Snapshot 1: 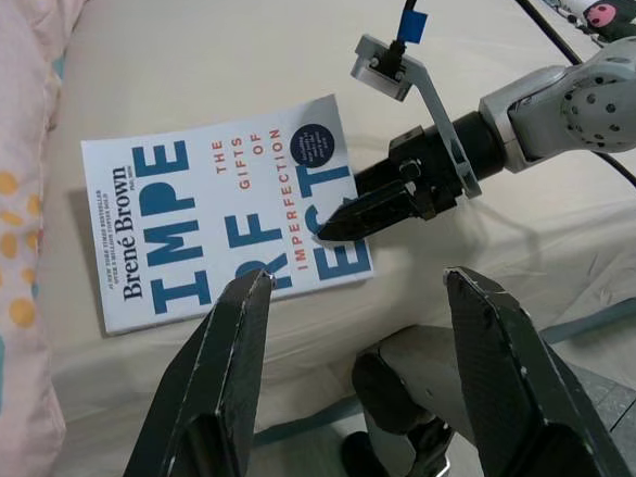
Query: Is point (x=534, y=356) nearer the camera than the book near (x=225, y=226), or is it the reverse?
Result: point (x=534, y=356)
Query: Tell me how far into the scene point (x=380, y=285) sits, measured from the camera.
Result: about 323 mm
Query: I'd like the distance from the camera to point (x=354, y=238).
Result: about 319 mm
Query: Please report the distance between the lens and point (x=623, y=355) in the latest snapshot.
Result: about 847 mm
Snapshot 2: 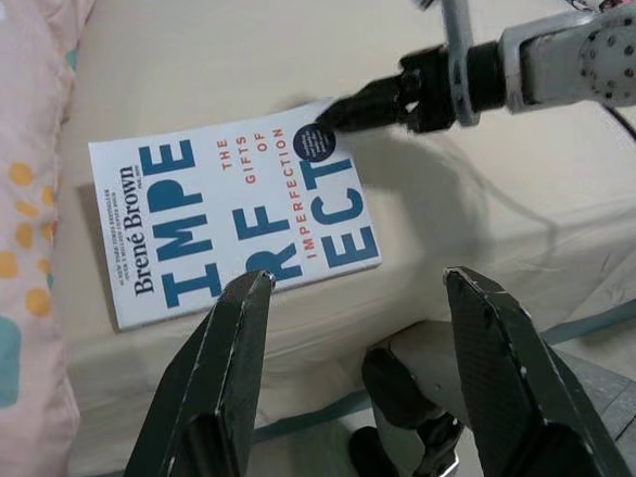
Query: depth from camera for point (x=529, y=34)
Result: about 285 mm
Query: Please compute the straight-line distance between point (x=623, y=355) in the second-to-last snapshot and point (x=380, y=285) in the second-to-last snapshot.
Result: about 776 mm
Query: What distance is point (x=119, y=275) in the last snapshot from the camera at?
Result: about 306 mm
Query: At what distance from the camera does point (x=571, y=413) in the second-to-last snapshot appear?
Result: about 68 mm
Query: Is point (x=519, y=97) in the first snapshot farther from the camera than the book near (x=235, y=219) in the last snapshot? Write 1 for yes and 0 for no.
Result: 0
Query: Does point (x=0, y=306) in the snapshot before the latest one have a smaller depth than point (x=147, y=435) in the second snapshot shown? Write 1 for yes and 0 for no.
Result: 0
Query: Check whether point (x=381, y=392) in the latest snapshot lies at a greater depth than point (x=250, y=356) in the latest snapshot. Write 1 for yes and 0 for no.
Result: 1
